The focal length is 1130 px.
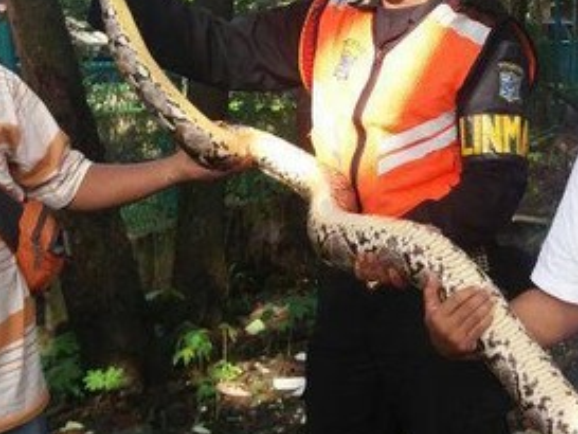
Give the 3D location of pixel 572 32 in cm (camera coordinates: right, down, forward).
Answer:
(474, -308, 1863)

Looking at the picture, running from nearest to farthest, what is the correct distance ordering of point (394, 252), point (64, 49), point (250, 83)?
point (394, 252)
point (250, 83)
point (64, 49)

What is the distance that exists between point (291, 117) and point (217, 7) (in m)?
2.05

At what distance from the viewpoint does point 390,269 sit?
2.51m

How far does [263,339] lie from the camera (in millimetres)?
6640

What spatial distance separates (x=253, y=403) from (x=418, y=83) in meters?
3.42

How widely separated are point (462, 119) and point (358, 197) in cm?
32

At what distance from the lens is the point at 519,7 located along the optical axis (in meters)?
9.76

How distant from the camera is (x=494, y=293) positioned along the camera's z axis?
228 cm

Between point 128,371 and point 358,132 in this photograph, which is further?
point 128,371

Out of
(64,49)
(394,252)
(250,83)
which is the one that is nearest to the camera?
(394,252)

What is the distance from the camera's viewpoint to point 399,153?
8.96 ft

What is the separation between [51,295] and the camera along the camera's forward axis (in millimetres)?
6209

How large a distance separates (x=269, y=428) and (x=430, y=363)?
2.92 m

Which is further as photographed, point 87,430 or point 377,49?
point 87,430

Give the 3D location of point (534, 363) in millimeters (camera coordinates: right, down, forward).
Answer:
(498, 296, 2250)

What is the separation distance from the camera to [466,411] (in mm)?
2689

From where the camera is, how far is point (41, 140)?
2845 mm

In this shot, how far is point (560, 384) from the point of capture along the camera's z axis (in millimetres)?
2225

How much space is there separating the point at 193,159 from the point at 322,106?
1.15ft

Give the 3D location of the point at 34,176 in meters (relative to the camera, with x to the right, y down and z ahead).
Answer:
(-0.62, -0.10, 2.86)

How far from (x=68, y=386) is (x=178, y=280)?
1.23 m
